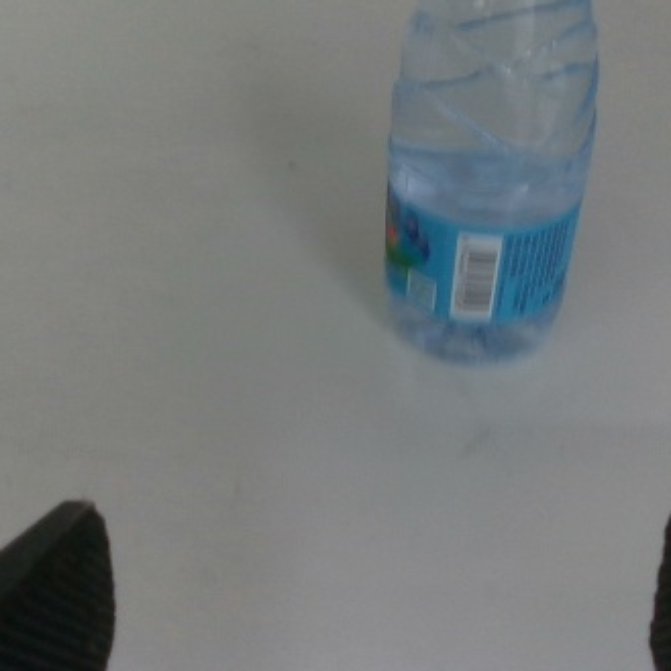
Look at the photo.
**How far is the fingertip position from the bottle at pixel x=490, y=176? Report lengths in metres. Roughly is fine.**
Roughly 0.17 metres.

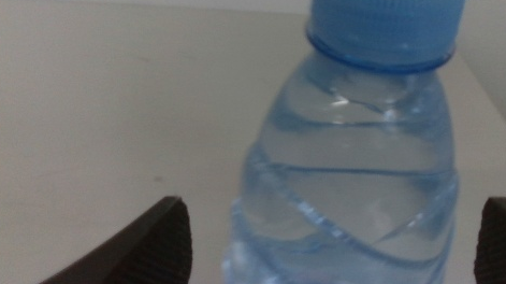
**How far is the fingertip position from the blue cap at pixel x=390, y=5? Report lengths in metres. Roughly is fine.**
Roughly 0.36 metres.

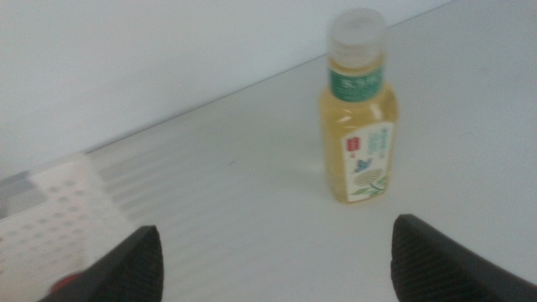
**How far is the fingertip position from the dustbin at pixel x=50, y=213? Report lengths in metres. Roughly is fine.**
Roughly 0.33 metres.

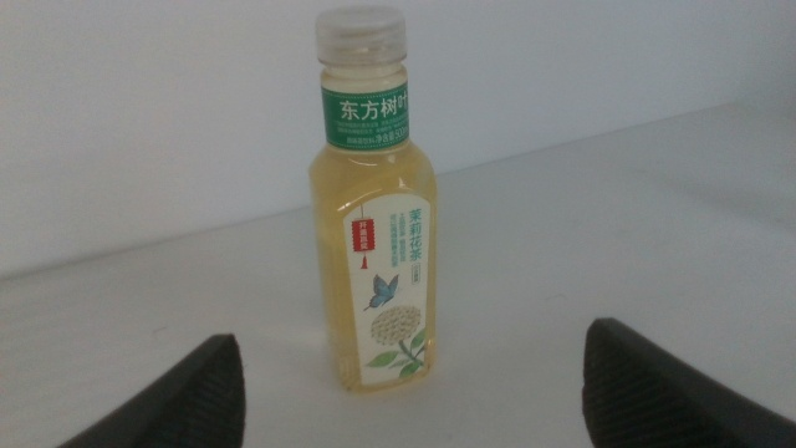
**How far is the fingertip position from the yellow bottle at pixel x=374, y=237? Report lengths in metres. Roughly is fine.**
Roughly 0.16 metres.

